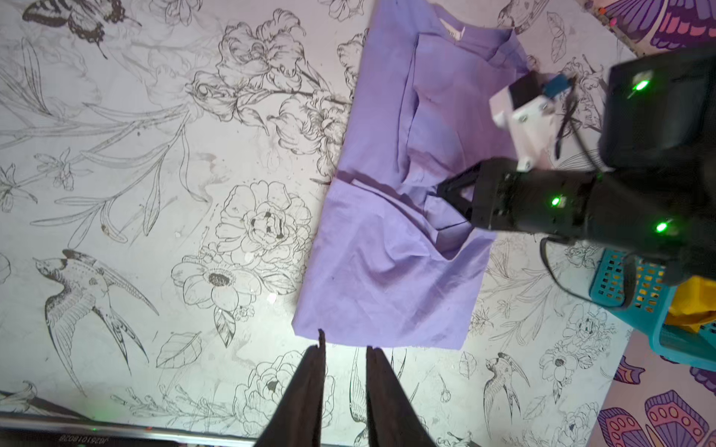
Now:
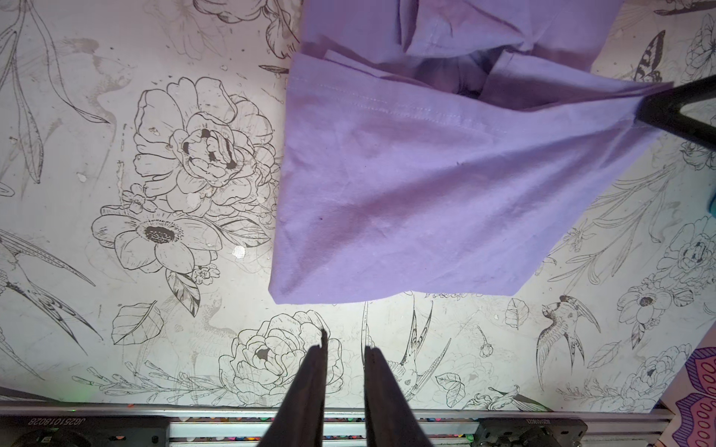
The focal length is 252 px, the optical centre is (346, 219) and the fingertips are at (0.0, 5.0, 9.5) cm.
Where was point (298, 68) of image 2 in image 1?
[335, 186]
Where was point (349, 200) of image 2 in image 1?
[352, 268]
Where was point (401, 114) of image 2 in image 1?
[391, 220]
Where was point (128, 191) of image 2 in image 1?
[206, 247]
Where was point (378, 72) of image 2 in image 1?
[382, 193]
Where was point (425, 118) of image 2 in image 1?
[404, 224]
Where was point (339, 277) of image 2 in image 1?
[340, 323]
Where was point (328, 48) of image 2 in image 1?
[354, 178]
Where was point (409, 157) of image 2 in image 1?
[392, 246]
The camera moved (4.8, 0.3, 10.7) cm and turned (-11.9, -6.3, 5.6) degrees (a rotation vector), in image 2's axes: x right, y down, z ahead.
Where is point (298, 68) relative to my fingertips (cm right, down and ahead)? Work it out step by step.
In image 1: (335, 186)
Lens distortion: small, but non-square pixels can throw off triangulation
Depth ≈ 18.2 cm
Right of the camera ≈ -3.5 cm
Down from the camera ≈ -10.2 cm
From the fingertips = (right, down, depth) - fingertips = (-3.5, -10.2, 18.2) - (0.0, 5.0, 9.5) = (-3.5, -15.2, 8.7) cm
If I closed now, would that point be between the fingertips? no
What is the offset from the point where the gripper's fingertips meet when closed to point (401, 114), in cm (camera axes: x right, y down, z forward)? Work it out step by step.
In image 1: (391, 220)
Lens distortion: small, but non-square pixels can throw off triangulation
Depth ≈ 18.7 cm
Right of the camera ≈ 4.1 cm
Down from the camera ≈ -7.3 cm
From the fingertips = (right, down, depth) - fingertips = (4.1, -7.3, 18.7) - (0.0, 5.0, 9.5) = (4.1, -12.3, 9.2) cm
If I closed now, would that point be between the fingertips? no
